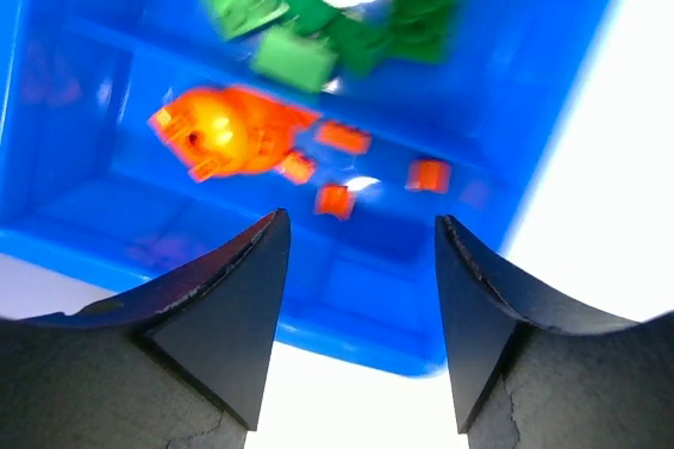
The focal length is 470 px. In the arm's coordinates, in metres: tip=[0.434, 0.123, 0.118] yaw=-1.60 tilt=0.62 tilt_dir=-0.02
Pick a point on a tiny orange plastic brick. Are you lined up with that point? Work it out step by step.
Tiny orange plastic brick: pixel (337, 135)
Where the gripper would land if lowered straight down: (371, 150)
Offset right in the picture ~ -0.017 m
Offset up in the picture ~ 0.010 m
Picture right, in the arm's axes = (cos(yaw), sin(yaw)) = (cos(-1.60), sin(-1.60)) = (-0.029, -1.000)
Picture up, in the arm's axes = (-sin(yaw), cos(yaw)) = (1.000, -0.029)
Move = offset right * picture right + offset up * picture up = -0.017 * (-0.029, -1.000) + 0.010 * (1.000, -0.029) = (0.010, 0.017) m
Goal = tip + move = (0.434, 0.123) + (0.010, 0.017) = (0.444, 0.140) m
Distance to move = sqrt(0.010**2 + 0.017**2) = 0.01972 m
Lined up (within 0.02 m)? 0.01972 < 0.02, so yes
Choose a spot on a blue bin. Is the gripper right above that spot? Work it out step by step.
Blue bin: pixel (107, 30)
Where the gripper would land if lowered straight down: (371, 150)
Offset right in the picture ~ -0.104 m
Offset up in the picture ~ 0.061 m
Picture right, in the arm's axes = (cos(yaw), sin(yaw)) = (cos(-1.60), sin(-1.60)) = (-0.029, -1.000)
Picture up, in the arm's axes = (-sin(yaw), cos(yaw)) = (1.000, -0.029)
Move = offset right * picture right + offset up * picture up = -0.104 * (-0.029, -1.000) + 0.061 * (1.000, -0.029) = (0.064, 0.102) m
Goal = tip + move = (0.434, 0.123) + (0.064, 0.102) = (0.498, 0.225) m
Distance to move = sqrt(0.064**2 + 0.102**2) = 0.120 m
Lined up (within 0.02 m)? 0.120 >= 0.02, so no
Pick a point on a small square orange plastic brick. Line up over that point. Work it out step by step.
Small square orange plastic brick: pixel (430, 175)
Where the gripper would land if lowered straight down: (371, 150)
Offset right in the picture ~ 0.030 m
Offset up in the picture ~ -0.011 m
Picture right, in the arm's axes = (cos(yaw), sin(yaw)) = (cos(-1.60), sin(-1.60)) = (-0.029, -1.000)
Picture up, in the arm's axes = (-sin(yaw), cos(yaw)) = (1.000, -0.029)
Move = offset right * picture right + offset up * picture up = 0.030 * (-0.029, -1.000) + (-0.011) * (1.000, -0.029) = (-0.012, -0.030) m
Goal = tip + move = (0.434, 0.123) + (-0.012, -0.030) = (0.422, 0.093) m
Distance to move = sqrt((-0.012)**2 + (-0.030)**2) = 0.032 m
Lined up before the move (within 0.02 m)? 0.032 >= 0.02, so no
